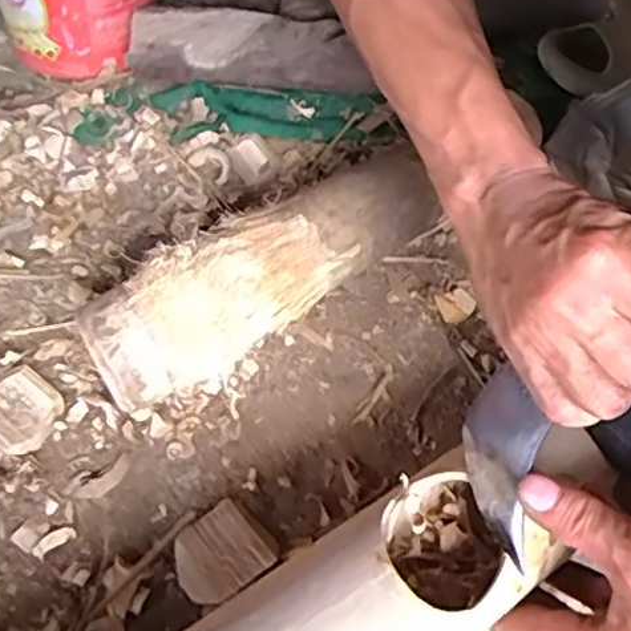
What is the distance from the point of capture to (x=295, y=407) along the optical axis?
0.49 meters

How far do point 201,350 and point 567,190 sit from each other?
0.23 m

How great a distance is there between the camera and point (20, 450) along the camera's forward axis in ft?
1.52

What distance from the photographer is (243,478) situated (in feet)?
1.52

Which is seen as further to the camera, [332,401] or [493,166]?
[332,401]

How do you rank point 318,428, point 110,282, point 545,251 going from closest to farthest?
1. point 545,251
2. point 318,428
3. point 110,282

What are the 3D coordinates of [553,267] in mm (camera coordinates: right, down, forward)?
(100, -20, 302)

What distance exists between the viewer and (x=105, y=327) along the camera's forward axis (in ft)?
1.42

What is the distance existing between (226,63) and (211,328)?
0.902 feet

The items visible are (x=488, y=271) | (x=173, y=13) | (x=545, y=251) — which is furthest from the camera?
(x=173, y=13)

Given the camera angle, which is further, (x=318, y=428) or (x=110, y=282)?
(x=110, y=282)

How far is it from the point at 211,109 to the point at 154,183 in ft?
0.27

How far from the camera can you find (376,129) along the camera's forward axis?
1.985 ft

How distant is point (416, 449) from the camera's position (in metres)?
0.47

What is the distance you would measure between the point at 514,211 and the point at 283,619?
0.20m

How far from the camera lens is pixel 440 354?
1.667 ft

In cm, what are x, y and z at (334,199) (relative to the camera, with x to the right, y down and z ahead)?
(1.3, -7.7, 48.5)

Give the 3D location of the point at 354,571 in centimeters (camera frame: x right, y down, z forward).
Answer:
(1.8, 11.3, 34.7)

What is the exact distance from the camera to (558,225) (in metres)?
0.31

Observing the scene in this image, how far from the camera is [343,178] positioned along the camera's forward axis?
1.639 feet

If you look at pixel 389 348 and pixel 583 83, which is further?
pixel 583 83

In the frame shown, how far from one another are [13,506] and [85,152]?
0.28m

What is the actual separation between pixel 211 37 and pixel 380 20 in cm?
29.4
